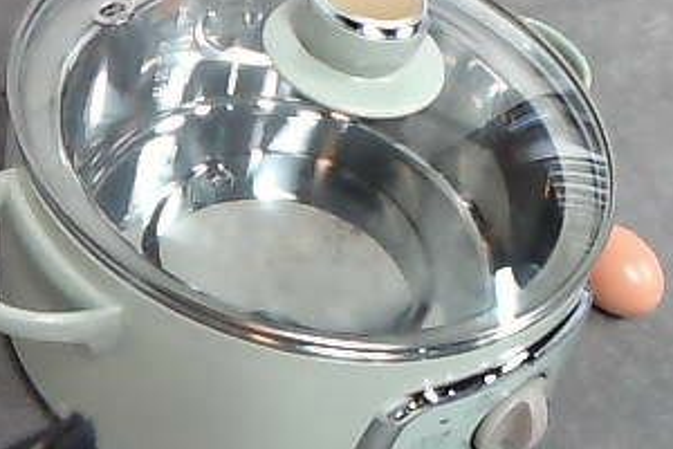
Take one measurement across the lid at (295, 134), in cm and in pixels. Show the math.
Real span: about 23.7 cm
Edges: (22, 28), (596, 252)
Span in pixels = sqrt((596 - 22)^2 + (252 - 28)^2) = 616 px
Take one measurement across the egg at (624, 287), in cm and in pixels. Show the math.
Real span: about 4.2 cm
Edges: (612, 312), (646, 244)
Span in pixels = sqrt((646 - 612)^2 + (312 - 244)^2) = 76 px
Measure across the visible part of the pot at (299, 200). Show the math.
Real span: about 21.8 cm
Edges: (12, 121), (575, 332)
Span in pixels = sqrt((575 - 12)^2 + (332 - 121)^2) = 601 px
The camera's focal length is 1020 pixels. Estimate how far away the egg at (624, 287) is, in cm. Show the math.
Depth = focal length * real span / span in pixels = 1020 * 4.2 / 76 = 56.4 cm
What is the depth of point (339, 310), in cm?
49.0
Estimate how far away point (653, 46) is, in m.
0.764
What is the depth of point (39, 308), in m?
0.366
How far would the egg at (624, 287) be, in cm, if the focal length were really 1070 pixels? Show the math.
Depth = focal length * real span / span in pixels = 1070 * 4.2 / 76 = 59.1 cm
